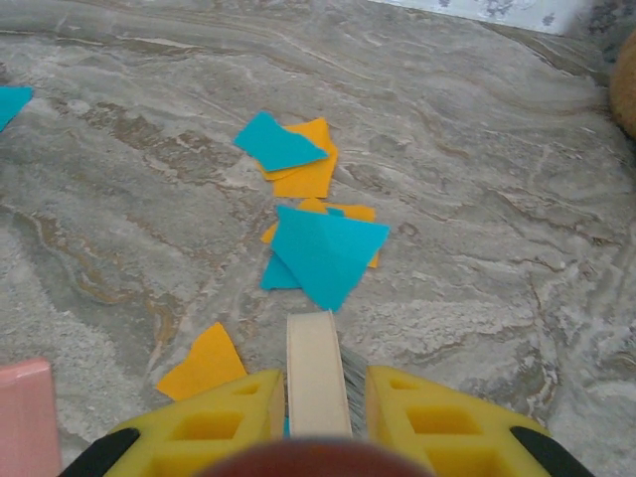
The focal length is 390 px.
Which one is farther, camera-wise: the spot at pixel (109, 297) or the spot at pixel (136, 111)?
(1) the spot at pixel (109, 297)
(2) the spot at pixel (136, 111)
2
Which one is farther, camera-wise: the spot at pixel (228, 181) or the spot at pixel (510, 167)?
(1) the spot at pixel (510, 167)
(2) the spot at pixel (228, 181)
1
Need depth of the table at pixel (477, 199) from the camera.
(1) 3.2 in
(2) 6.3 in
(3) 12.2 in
3
